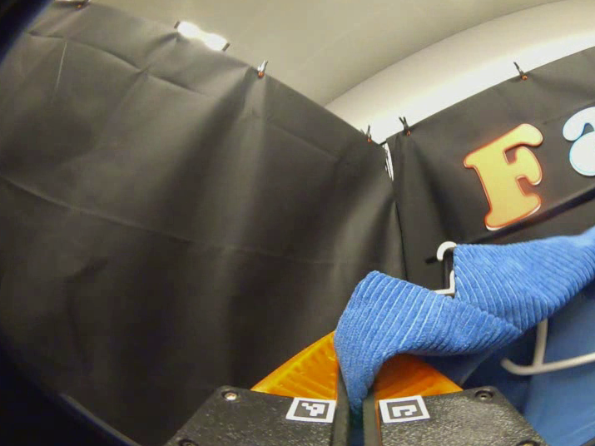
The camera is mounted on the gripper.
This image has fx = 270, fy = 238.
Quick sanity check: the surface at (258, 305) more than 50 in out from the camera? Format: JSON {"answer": false}
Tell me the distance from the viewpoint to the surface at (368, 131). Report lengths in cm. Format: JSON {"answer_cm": 110.7}
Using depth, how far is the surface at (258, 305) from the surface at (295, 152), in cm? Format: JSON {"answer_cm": 49.2}
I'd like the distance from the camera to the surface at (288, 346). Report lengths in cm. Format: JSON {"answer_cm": 53.6}
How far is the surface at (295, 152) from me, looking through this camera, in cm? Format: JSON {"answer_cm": 76.2}
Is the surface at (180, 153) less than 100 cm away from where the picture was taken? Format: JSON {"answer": true}
